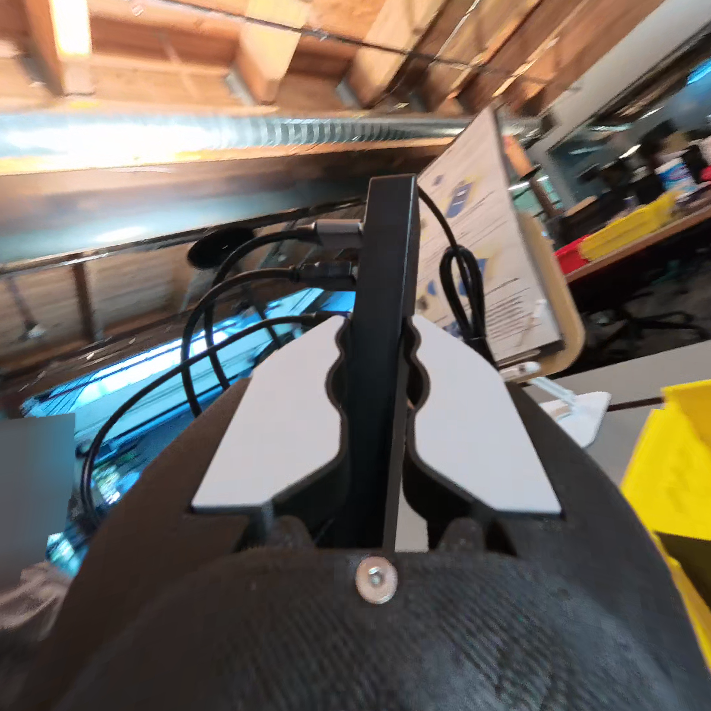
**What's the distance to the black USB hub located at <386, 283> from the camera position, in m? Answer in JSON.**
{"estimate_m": 0.131}

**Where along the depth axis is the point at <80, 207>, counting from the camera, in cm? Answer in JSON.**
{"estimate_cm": 230.3}

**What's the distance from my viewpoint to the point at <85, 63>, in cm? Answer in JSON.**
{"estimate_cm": 191.9}

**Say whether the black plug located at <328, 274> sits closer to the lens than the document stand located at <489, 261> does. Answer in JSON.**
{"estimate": true}

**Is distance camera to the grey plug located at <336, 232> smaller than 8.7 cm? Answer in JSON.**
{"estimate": false}

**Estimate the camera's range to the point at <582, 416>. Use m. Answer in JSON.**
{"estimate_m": 0.524}

